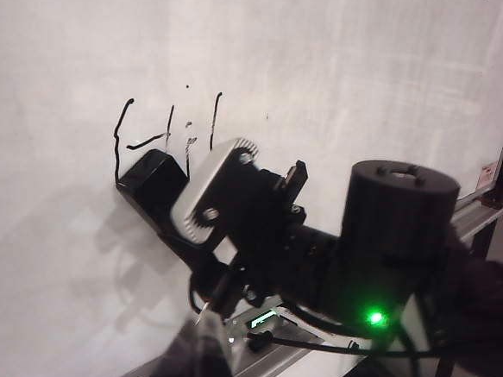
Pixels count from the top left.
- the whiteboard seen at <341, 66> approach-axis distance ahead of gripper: 0.41 metres.
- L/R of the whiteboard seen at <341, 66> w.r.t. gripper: Right.
